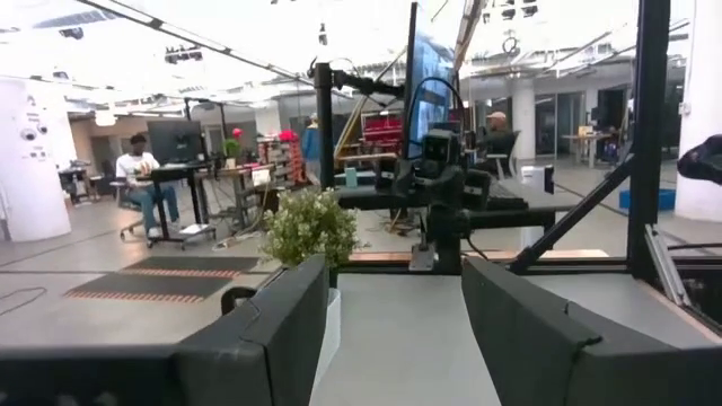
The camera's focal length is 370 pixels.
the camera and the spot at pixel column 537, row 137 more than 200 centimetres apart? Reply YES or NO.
YES.
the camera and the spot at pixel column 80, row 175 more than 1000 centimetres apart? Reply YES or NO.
NO.
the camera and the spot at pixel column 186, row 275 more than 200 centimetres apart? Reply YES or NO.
YES.
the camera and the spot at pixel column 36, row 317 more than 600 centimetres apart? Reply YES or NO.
NO.
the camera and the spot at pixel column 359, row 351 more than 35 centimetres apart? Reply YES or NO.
YES.
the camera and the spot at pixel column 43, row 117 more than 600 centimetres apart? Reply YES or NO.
NO.
